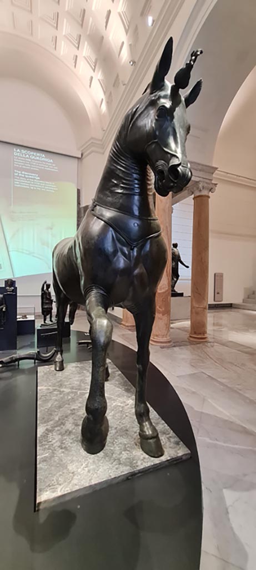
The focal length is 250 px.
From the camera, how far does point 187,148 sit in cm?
548

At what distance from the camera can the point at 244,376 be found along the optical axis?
10.5 feet

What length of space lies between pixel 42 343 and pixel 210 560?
2.88 meters

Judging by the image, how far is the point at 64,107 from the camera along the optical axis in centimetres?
928

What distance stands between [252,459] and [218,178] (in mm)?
12908

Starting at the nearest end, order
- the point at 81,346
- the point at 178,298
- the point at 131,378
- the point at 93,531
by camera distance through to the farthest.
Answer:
the point at 93,531 < the point at 131,378 < the point at 81,346 < the point at 178,298

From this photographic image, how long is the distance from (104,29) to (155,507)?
9959 millimetres

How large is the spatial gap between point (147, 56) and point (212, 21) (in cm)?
229

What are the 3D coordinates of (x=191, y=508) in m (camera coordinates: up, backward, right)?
(-0.94, -1.05, 0.27)

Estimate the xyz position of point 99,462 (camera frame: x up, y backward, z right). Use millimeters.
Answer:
(-881, -1252, -144)

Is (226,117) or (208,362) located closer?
(208,362)

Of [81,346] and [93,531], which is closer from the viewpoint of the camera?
[93,531]

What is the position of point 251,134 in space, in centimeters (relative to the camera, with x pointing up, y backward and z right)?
(709, -1186, 585)

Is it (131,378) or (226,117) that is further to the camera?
(226,117)

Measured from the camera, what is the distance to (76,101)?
9000 mm

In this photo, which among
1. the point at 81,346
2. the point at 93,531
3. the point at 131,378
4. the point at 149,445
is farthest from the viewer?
the point at 81,346

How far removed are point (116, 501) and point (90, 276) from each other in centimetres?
98

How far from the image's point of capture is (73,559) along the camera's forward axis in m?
0.85

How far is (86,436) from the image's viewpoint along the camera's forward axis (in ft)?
3.31

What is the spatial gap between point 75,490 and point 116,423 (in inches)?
20.5

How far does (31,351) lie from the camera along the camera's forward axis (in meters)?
3.03

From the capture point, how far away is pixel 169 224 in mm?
4648

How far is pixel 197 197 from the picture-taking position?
545 cm
